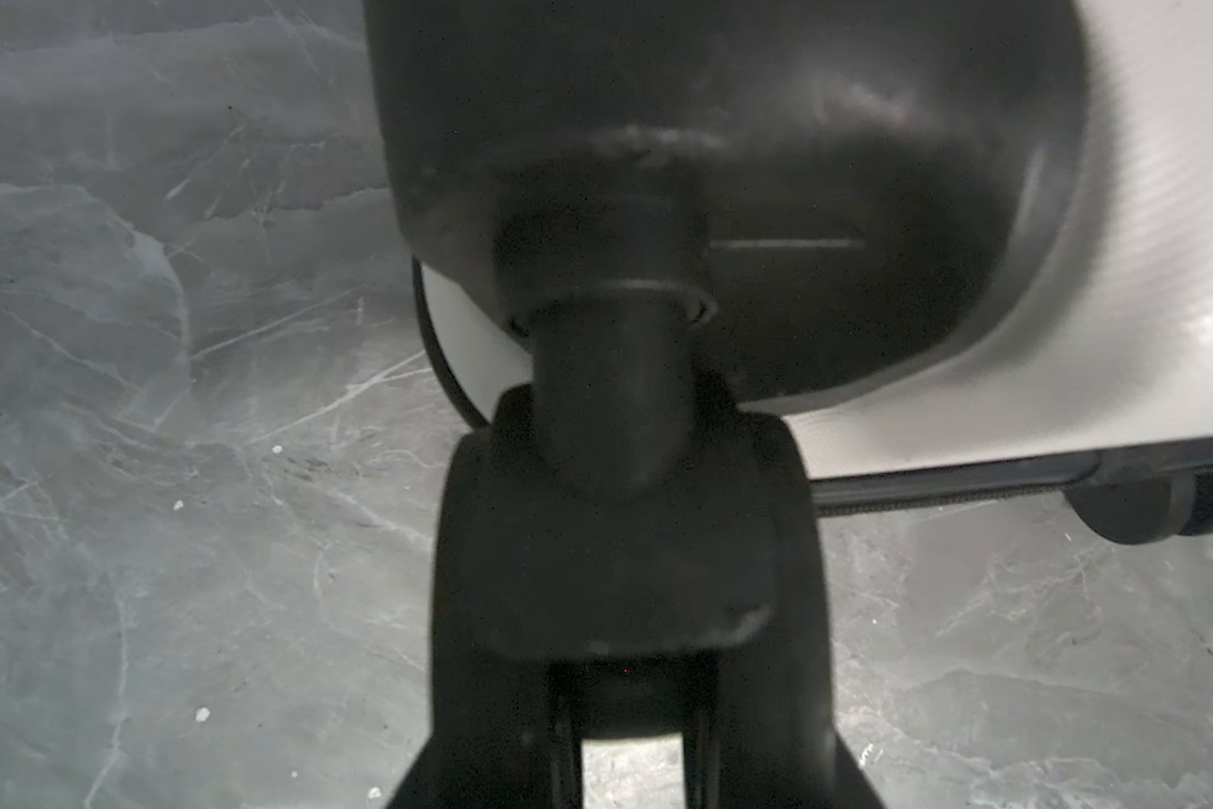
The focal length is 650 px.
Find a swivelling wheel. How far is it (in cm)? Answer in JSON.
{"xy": [505, 743], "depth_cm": 6.2}
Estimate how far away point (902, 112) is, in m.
0.056
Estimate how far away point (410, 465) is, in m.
0.267
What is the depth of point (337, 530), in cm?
26.1
